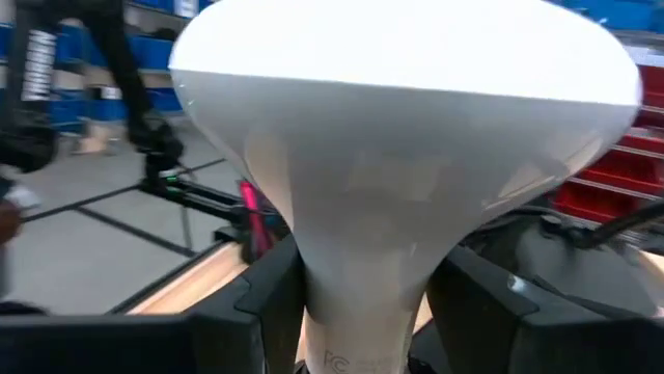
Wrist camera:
the point at (435,106) depth value (metres) = 0.052
the point at (635,330) camera distance (metres) = 0.039
real distance the point at (329,323) to the point at (635,330) (metres) = 0.064
the point at (304,249) distance to camera (metres) = 0.078
depth to the point at (329,323) (metres) = 0.088
the point at (304,249) to the point at (473,260) straight line (metres) = 0.043
